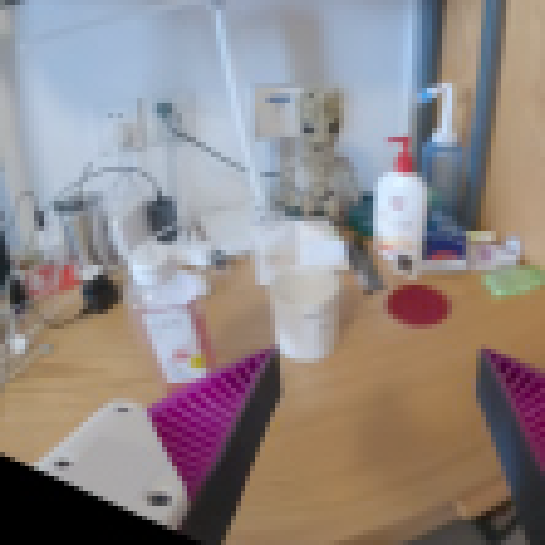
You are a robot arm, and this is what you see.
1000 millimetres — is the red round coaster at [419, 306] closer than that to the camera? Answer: Yes
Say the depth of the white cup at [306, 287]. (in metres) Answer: I'd estimate 0.492 metres.
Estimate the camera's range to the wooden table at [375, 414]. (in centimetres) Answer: That's 42.8 centimetres.
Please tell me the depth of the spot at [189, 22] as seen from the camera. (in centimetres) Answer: Estimated at 58.8 centimetres.
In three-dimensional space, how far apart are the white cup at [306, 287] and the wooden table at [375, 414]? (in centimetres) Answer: Best guess: 16.2 centimetres.
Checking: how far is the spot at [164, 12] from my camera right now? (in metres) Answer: It's 0.570 metres away.
